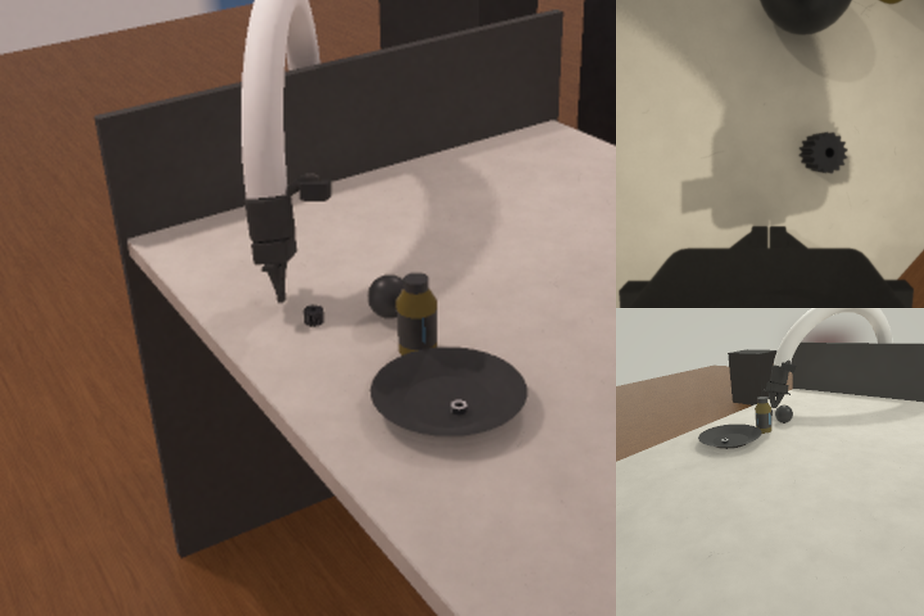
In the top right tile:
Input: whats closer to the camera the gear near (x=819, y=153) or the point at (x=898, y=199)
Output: gear near (x=819, y=153)
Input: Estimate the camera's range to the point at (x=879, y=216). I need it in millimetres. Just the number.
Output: 167
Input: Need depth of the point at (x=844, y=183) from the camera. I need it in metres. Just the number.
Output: 0.159
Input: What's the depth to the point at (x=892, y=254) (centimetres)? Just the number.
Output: 17.1
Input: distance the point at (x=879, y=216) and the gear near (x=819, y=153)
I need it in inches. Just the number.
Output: 3.2
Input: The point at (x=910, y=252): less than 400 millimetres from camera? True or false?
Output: true
